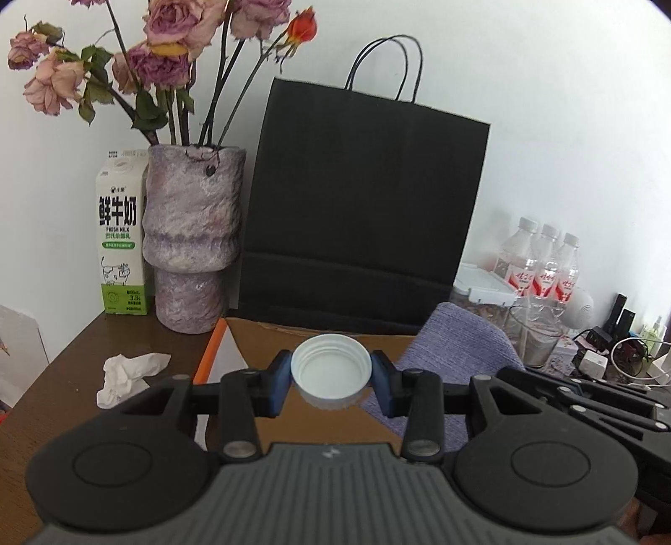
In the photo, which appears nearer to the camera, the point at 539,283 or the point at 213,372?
the point at 213,372

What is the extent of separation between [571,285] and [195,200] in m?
0.613

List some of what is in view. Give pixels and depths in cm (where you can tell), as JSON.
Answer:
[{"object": "white plastic screw cap", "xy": [330, 373]}, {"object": "open cardboard box", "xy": [269, 336], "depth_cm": 32.4}]

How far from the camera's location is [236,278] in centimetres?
41.7

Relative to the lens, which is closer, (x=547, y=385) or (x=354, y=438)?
(x=547, y=385)

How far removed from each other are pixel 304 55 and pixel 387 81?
0.124 m

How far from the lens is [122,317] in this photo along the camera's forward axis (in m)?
0.384

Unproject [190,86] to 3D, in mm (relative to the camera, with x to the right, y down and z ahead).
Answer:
(-138, -189, 238)

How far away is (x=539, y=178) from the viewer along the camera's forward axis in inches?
16.99

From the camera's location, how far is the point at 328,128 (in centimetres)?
30.9

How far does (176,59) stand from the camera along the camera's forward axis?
19.3 centimetres

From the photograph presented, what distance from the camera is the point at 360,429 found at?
29.3 centimetres

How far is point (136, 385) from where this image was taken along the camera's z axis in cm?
26.9

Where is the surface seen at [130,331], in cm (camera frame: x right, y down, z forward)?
(-27.7, 6.9, 36.2)

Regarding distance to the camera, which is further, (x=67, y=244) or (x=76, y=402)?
(x=67, y=244)

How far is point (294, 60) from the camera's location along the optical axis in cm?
36.0

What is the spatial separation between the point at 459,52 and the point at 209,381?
1.770 ft

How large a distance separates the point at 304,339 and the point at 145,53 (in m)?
0.323
